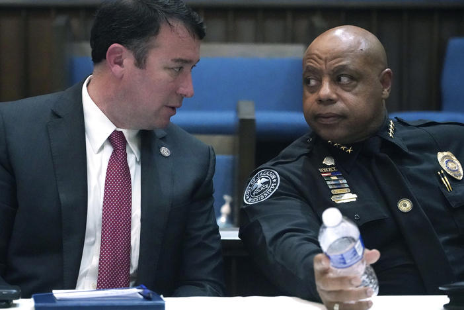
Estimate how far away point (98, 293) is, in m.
3.470
